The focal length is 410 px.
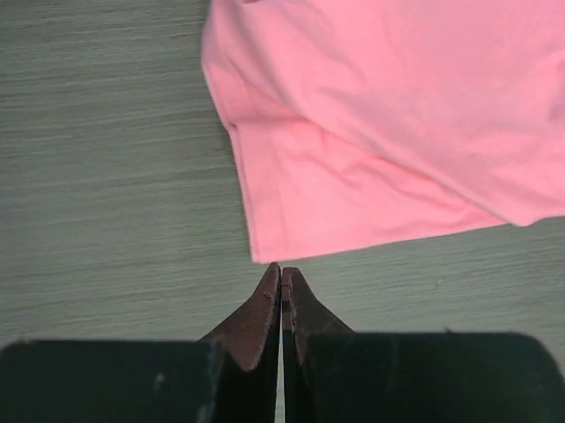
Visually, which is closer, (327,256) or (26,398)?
(26,398)

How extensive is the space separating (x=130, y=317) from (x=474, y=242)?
29.6 centimetres

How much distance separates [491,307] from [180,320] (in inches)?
10.49

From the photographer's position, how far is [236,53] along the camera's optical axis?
11.50 inches

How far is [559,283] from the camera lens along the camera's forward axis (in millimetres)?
344

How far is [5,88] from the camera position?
32.1cm

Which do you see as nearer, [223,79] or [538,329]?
[223,79]

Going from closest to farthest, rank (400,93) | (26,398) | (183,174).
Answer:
(26,398) < (400,93) < (183,174)

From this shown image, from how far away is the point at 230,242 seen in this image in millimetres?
336

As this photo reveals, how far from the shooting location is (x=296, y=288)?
11.5 centimetres

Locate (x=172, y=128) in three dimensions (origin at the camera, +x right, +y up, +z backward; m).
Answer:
(-0.087, 0.066, -0.326)

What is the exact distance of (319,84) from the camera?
0.965 feet

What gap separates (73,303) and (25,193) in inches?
3.80

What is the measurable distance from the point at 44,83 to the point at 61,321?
0.192m

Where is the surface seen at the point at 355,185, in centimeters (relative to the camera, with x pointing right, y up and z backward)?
(5.8, 2.1, -32.7)

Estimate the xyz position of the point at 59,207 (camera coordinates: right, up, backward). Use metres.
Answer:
(-0.179, 0.003, -0.330)

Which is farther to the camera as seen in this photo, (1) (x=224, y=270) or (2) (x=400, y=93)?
(1) (x=224, y=270)

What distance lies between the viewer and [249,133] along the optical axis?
1.044 ft

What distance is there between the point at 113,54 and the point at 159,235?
0.475 feet

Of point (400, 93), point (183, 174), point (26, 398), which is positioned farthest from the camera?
point (183, 174)

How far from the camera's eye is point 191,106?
324 mm

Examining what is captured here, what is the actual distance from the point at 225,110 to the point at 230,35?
5.4cm

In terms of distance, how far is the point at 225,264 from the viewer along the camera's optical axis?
337 mm
